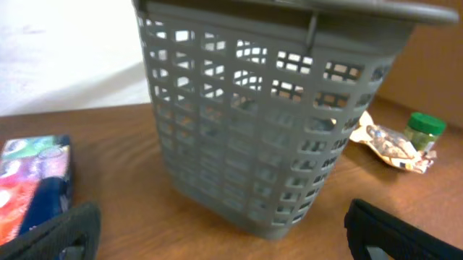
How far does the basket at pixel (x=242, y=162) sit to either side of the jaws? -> For the basket at pixel (x=242, y=162): 1.1 cm right.
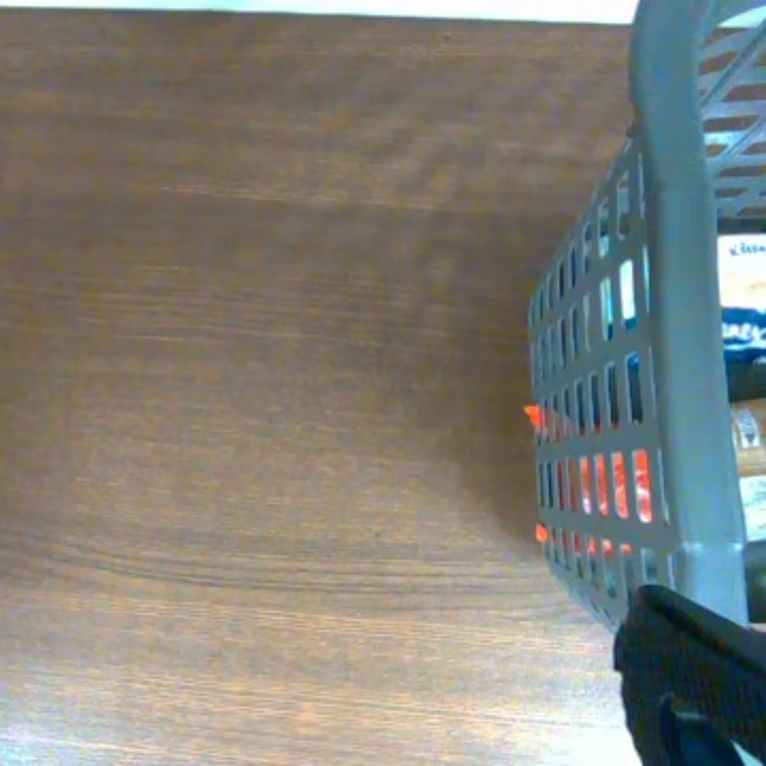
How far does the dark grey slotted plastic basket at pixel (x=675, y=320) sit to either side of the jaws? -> For the dark grey slotted plastic basket at pixel (x=675, y=320): 10.8 cm right.
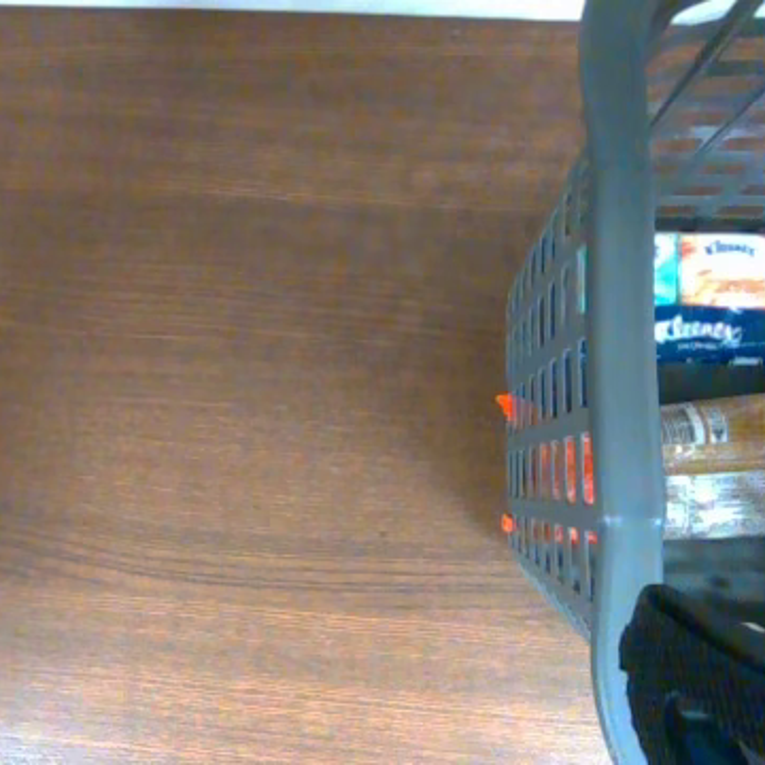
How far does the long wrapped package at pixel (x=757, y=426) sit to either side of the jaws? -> For the long wrapped package at pixel (x=757, y=426): 26.6 cm right.
